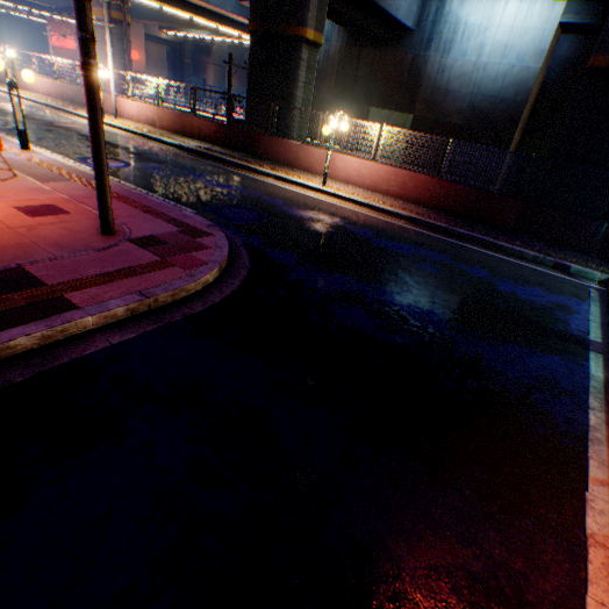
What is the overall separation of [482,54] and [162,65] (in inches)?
2204

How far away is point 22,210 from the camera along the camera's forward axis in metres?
6.91

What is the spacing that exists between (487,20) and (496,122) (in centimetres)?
492

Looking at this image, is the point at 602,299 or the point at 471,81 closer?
the point at 602,299

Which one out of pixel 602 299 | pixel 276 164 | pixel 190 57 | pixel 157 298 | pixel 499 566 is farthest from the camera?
pixel 190 57

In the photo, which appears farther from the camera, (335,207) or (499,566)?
(335,207)

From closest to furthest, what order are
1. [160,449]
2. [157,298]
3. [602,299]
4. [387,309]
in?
[160,449]
[157,298]
[387,309]
[602,299]

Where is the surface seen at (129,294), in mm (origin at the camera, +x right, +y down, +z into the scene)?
(-2235, -112, 4872)

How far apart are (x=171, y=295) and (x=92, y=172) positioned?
7.07 metres

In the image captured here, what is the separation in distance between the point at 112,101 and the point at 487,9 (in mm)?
20738

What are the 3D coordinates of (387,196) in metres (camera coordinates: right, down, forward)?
(3.14, -3.98, 14.07)

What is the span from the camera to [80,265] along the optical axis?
17.6ft

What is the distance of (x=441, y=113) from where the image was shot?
22340mm

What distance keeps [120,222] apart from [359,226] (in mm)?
6121

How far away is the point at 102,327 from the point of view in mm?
4474

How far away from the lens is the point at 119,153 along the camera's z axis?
46.3ft

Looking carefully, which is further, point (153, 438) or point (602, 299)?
point (602, 299)

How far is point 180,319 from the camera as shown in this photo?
492 centimetres

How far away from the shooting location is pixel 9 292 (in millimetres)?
4506

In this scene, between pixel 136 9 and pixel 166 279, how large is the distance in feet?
198

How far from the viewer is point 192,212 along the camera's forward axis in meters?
9.22

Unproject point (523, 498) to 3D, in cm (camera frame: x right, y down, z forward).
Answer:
(196, 174, 317)

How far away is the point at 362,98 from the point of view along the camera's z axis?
2484 cm
